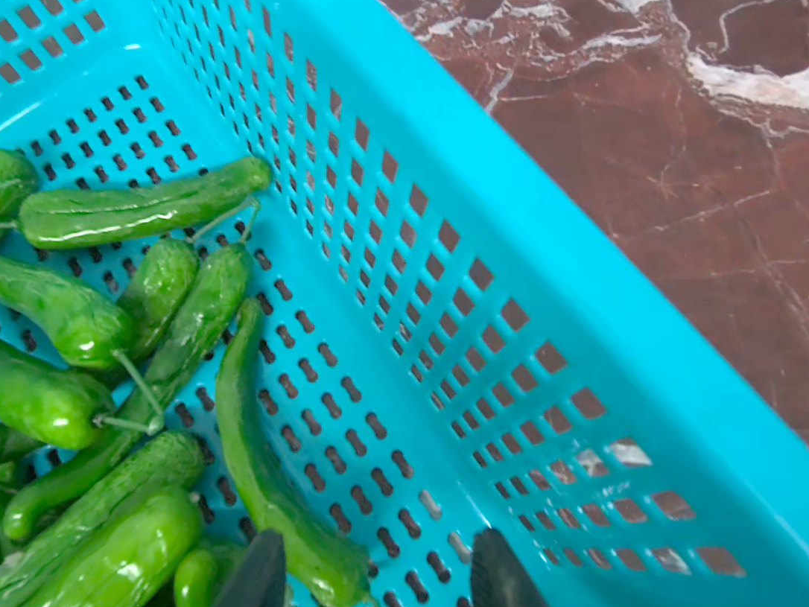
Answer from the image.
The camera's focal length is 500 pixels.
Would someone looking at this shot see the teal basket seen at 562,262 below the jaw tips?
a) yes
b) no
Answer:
b)
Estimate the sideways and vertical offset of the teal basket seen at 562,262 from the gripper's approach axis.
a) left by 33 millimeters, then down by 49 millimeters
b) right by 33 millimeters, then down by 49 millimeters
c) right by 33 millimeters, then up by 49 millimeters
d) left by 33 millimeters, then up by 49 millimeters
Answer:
c)
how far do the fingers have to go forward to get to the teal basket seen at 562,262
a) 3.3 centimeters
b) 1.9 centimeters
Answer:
b)
